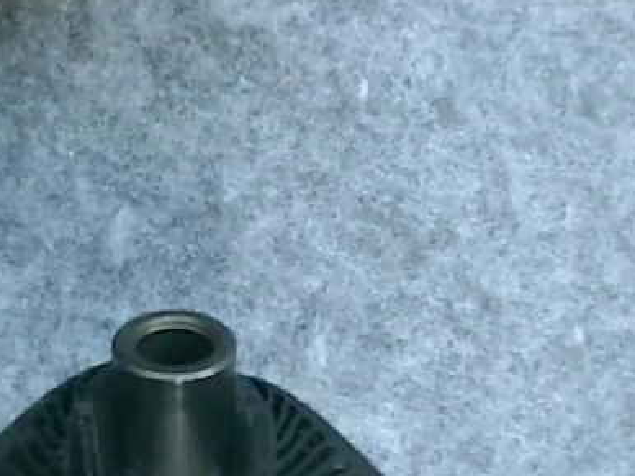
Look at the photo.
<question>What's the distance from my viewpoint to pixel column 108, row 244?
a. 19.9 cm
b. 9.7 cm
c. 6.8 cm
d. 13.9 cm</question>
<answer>d</answer>
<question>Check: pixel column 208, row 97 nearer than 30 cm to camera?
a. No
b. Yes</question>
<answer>b</answer>
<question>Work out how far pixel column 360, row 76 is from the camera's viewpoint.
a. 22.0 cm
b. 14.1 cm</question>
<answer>b</answer>
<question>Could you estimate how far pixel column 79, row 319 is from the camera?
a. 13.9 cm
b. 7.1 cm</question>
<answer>a</answer>
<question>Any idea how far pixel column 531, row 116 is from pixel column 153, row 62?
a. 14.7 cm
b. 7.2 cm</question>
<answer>b</answer>
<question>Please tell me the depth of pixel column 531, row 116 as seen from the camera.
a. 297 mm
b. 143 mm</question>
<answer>b</answer>
